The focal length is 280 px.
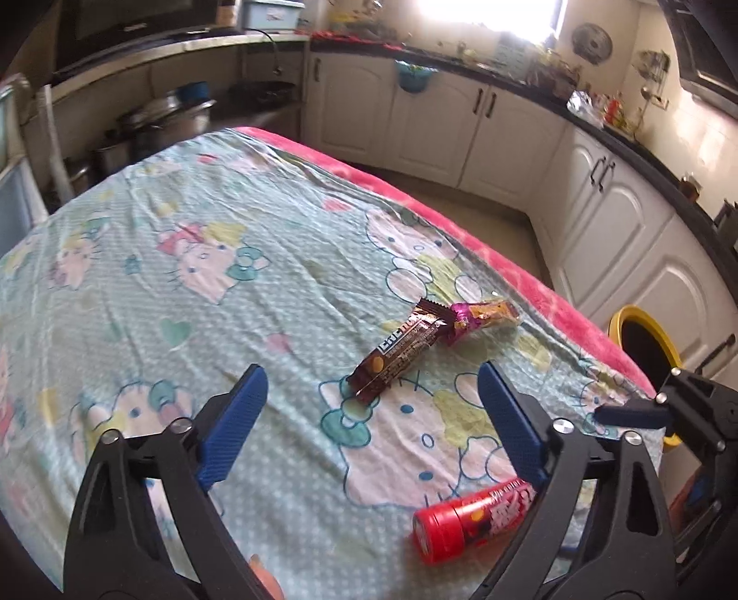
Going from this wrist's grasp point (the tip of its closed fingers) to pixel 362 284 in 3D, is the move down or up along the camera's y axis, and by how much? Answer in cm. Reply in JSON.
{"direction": "up", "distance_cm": 4.2}

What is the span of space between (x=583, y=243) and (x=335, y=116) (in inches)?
49.22

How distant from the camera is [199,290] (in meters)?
0.192

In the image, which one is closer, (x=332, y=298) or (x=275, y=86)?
(x=332, y=298)

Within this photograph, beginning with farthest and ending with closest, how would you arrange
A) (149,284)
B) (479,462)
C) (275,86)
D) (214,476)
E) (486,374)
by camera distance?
(275,86)
(149,284)
(479,462)
(486,374)
(214,476)

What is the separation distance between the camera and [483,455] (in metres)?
0.147

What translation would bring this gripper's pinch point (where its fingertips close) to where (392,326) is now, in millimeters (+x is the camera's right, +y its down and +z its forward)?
(17, -12, 67)

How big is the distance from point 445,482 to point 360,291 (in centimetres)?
14.5

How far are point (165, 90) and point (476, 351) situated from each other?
1288mm

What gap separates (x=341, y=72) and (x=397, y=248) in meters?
1.271

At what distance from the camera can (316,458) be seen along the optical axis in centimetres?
13.5

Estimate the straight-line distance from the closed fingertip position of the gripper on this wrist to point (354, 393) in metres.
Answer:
0.042

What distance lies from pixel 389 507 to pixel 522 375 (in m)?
0.136

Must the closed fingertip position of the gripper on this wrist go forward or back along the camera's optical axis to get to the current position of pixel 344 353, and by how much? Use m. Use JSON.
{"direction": "forward", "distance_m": 0.051}

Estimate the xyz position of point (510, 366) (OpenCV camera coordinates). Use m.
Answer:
(0.109, 0.056, 0.193)

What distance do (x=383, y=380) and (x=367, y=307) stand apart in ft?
0.190

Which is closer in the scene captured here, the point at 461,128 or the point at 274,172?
the point at 274,172

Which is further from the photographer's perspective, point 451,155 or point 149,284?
point 451,155

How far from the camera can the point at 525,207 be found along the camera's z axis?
1326mm

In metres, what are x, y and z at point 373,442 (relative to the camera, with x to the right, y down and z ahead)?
(0.003, 0.085, 0.146)

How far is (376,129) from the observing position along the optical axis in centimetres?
123.3

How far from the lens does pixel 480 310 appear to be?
197 mm

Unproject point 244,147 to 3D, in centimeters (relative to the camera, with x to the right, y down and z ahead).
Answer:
(-18.4, -21.7, 35.5)

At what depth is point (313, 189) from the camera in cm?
29.8

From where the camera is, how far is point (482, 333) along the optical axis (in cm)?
20.9

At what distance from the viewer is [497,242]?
1.282 metres

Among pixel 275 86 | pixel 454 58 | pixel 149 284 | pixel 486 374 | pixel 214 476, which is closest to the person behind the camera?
pixel 214 476
